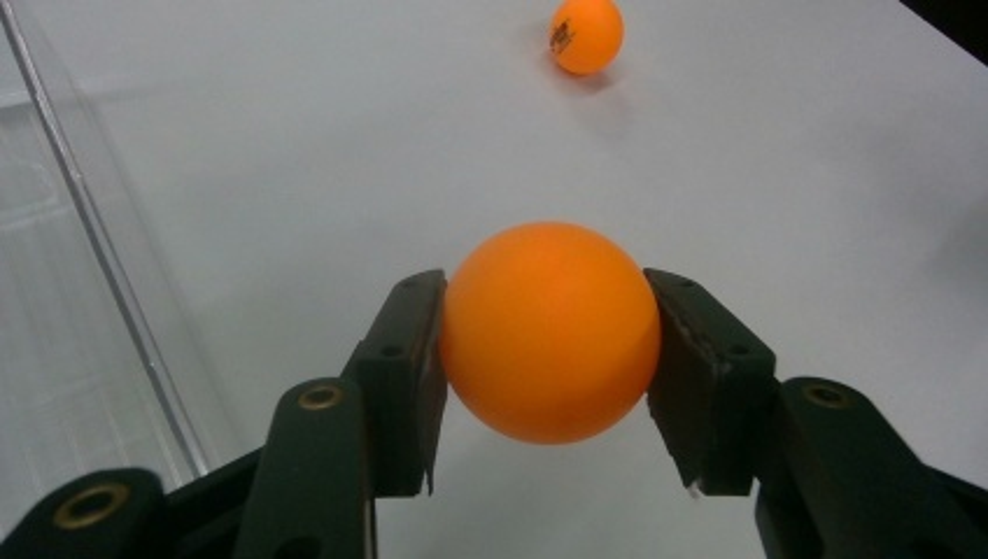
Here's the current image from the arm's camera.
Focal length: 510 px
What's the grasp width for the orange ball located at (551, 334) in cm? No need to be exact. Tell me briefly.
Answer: About 4 centimeters.
